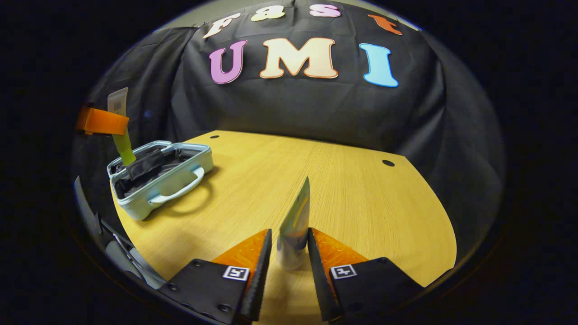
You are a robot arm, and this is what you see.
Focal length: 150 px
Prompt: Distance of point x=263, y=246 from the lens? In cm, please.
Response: 10.4 centimetres

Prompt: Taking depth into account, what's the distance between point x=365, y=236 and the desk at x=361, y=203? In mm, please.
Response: 106 millimetres

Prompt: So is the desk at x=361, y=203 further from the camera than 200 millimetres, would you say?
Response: yep

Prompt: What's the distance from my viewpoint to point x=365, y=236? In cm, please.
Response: 21.7 centimetres

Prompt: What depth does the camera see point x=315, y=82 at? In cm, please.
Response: 55.1 centimetres

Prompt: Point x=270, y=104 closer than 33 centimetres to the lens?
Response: nope

